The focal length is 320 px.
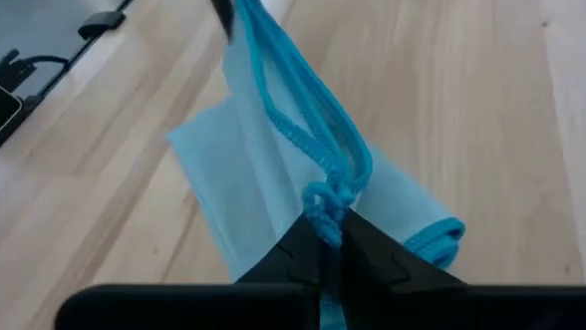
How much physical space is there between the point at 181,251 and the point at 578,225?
0.196 m

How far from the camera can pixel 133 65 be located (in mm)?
312

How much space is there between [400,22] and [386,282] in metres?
0.243

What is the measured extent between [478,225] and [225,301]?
0.152m

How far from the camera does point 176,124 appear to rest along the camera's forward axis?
246 mm

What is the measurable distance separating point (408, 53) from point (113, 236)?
0.765ft

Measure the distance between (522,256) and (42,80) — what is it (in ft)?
1.393

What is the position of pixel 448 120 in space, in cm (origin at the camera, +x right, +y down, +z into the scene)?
(9.2, -2.7, 19.0)

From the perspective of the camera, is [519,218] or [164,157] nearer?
[519,218]

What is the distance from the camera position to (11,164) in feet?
0.884

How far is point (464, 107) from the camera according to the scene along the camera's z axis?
19.2cm

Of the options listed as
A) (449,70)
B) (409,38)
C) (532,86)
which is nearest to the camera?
(532,86)

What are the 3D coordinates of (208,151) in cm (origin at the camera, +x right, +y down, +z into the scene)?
(-5.8, -1.0, 22.1)

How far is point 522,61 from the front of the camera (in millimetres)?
201

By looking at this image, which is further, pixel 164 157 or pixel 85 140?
pixel 85 140

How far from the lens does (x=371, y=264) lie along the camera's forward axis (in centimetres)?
6.5

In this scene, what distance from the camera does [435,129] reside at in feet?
0.618

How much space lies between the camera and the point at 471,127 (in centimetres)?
18.3

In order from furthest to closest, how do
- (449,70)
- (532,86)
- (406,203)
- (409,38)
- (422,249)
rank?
(409,38) > (449,70) > (532,86) > (406,203) > (422,249)

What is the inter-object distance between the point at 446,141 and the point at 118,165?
22.3 cm

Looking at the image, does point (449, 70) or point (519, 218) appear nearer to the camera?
point (519, 218)

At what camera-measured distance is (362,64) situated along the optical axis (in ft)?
0.767

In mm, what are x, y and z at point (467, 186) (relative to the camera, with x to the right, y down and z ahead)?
(89, 11, 164)
